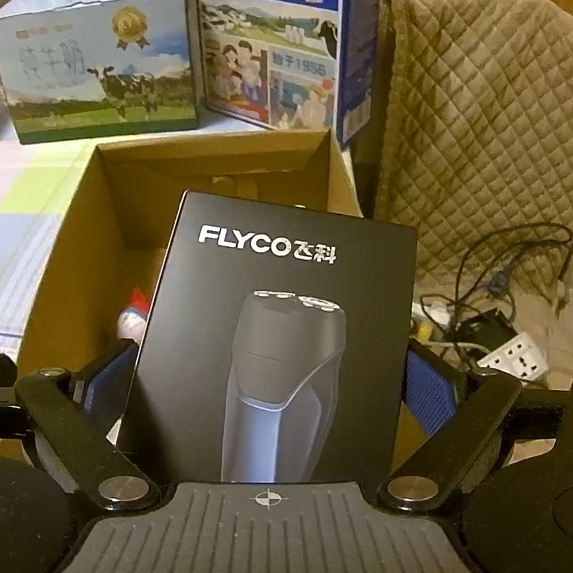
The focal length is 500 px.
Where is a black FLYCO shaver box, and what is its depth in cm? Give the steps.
Position in the image: (282, 333)
Edge pixels: (145, 332), (403, 370)
Size in the image = sqrt((403 - 145)^2 + (370 - 332)^2) = 261 px
Actual size ≈ 6.9 cm
Distance from the camera = focal length * actual size / size in the image = 500 * 6.9 / 261 = 13.2 cm
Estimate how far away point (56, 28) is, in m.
0.550
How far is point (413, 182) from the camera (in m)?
0.728
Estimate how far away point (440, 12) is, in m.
0.586
